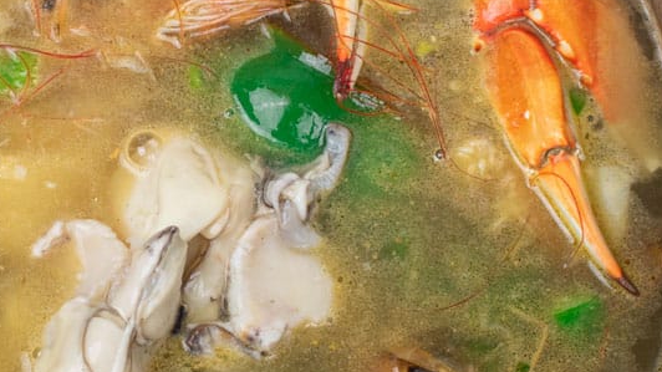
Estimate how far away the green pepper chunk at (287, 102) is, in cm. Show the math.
Edges: (234, 71), (325, 133)
Actual size ≈ 3.4 cm
Size in the image = sqrt((325 - 234)^2 + (133 - 71)^2) = 110 px
Focal length ≈ 1720 px
Depth = focal length * actual size / size in the image = 1720 * 3.4 / 110 = 53.2 cm
